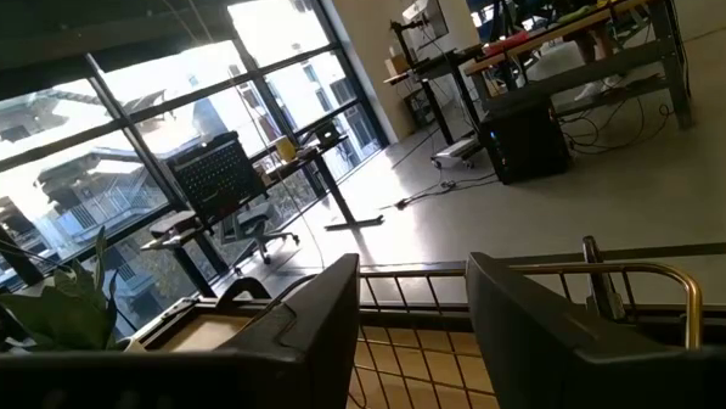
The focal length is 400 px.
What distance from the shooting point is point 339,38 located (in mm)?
4642

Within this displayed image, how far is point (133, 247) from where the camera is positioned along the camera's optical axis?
3196 mm

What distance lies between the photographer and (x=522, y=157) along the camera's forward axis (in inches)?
106.21

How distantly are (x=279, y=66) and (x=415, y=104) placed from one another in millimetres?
1790

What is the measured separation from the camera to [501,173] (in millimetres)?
2874

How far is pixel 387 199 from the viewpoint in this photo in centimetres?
354.0

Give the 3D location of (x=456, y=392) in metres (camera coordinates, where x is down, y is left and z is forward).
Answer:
(0.153, -0.076, 0.318)

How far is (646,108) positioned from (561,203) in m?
1.326

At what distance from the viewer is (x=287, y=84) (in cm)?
432.5

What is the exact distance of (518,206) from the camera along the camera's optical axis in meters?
2.355

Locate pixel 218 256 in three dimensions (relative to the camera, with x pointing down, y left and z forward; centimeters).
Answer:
(46.1, 129.0, 357.1)

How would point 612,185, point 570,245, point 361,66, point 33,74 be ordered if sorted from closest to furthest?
point 570,245 < point 612,185 < point 33,74 < point 361,66

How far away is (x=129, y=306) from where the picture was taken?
314.7cm

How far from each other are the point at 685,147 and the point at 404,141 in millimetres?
3306

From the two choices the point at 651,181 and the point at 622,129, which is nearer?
the point at 651,181

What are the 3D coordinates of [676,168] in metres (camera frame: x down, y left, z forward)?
(-0.183, -1.599, 1.924)

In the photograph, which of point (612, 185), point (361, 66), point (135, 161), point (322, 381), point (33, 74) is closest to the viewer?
point (322, 381)

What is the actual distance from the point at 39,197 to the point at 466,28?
3.606 metres

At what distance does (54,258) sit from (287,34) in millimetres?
3014

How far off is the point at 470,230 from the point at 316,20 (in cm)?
343.0

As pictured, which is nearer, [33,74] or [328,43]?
[33,74]

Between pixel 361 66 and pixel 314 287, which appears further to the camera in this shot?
pixel 361 66

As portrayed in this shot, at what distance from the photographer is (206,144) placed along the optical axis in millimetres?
2293
